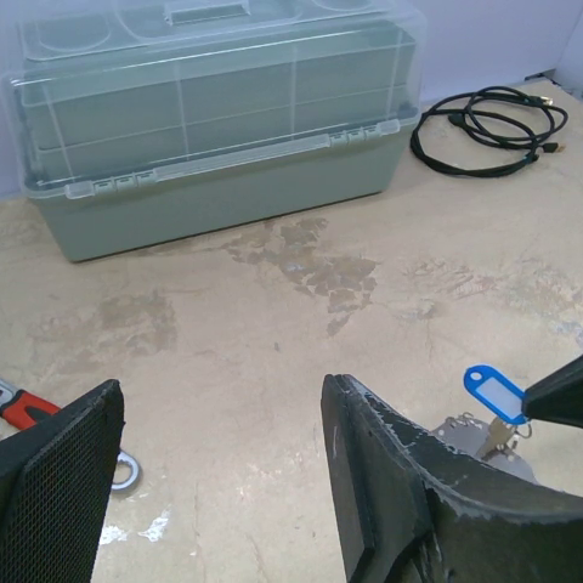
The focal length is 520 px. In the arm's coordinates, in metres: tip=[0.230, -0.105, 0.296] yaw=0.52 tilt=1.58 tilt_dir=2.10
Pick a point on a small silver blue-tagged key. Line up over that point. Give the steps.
Small silver blue-tagged key: pixel (487, 385)
Going straight down, the gripper lands: below the image
Error right in the image ≈ 0.146 m
Error up in the image ≈ 0.089 m
Image right, in the arm's axes = (cos(yaw), sin(yaw)) = (cos(0.52), sin(0.52)) = (0.868, 0.497)
Image up, in the arm's axes = (-sin(yaw), cos(yaw)) = (-0.497, 0.868)
Move = error right × image right + error up × image up = 0.146 × (0.868, 0.497) + 0.089 × (-0.497, 0.868) = (0.082, 0.150) m
New position = tip + move = (0.230, -0.105) + (0.082, 0.150) = (0.312, 0.045) m
Distance to move = √(0.082² + 0.150²) = 0.171 m
Lined up to begin with (within 0.02 m)? 0.171 ≥ 0.02, so no
